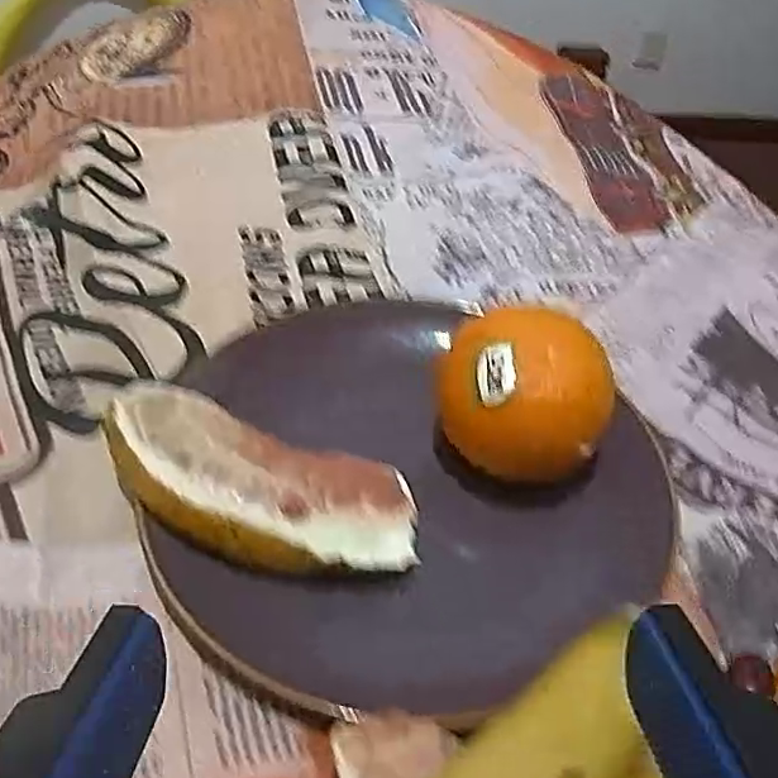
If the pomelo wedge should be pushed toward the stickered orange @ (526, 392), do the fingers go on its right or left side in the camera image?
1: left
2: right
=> 1: left
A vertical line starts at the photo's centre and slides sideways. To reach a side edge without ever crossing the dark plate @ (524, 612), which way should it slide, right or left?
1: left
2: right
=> 1: left
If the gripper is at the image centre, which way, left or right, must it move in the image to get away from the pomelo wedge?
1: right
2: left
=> 1: right
